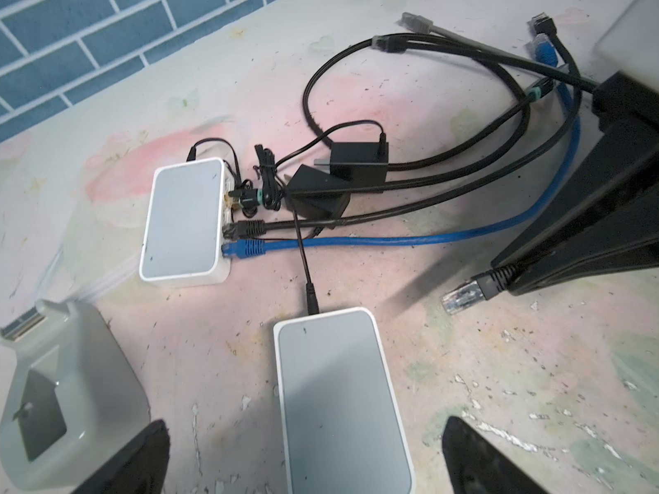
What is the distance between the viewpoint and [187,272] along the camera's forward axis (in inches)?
8.14

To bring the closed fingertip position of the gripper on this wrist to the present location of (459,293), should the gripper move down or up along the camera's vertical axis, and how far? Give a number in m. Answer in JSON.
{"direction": "up", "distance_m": 0.032}

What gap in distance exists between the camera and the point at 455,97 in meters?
0.327

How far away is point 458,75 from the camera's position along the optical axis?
34.4 cm

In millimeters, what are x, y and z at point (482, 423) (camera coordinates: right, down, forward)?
(95, 104, 176)

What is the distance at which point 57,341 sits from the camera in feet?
0.577

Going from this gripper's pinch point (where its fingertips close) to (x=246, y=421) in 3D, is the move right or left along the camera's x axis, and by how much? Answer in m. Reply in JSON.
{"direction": "left", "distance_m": 0.047}

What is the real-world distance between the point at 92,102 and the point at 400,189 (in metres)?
0.428

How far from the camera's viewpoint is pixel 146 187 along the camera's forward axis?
287 millimetres

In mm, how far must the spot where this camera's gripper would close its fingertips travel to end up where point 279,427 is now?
106

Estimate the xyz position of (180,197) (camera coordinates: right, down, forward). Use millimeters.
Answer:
(-131, -40, 234)

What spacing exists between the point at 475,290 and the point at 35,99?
22.69 inches

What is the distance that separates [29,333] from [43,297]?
7.6 cm

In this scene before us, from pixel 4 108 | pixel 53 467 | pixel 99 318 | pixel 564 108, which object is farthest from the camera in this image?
pixel 4 108

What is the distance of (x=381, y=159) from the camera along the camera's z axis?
24.1cm

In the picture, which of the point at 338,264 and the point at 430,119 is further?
the point at 430,119

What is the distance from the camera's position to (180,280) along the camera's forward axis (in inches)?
8.40

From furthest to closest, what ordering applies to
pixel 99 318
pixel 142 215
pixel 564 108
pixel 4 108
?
pixel 4 108 → pixel 564 108 → pixel 142 215 → pixel 99 318

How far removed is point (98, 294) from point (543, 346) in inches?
13.97

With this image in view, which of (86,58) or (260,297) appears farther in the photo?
(86,58)

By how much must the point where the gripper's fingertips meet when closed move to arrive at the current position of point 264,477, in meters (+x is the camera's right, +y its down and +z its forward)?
(-0.032, 0.079, 0.074)

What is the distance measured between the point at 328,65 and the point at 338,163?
0.620 ft

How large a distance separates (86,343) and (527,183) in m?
0.373

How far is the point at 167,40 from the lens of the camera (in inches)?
16.90

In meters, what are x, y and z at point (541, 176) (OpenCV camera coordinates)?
(0.185, -0.057, 0.269)

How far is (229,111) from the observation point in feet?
1.114

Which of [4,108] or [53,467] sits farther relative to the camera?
[4,108]
